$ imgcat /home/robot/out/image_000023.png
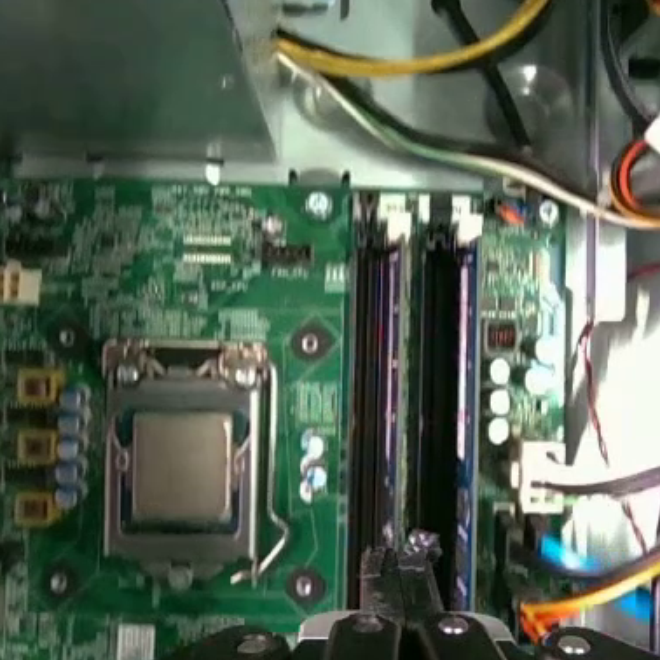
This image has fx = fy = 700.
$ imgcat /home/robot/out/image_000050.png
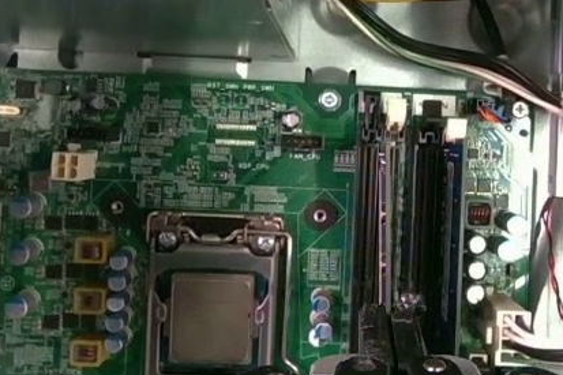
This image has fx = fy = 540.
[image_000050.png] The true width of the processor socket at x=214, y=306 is three centimetres.
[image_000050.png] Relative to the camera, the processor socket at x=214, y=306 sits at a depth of nineteen centimetres.
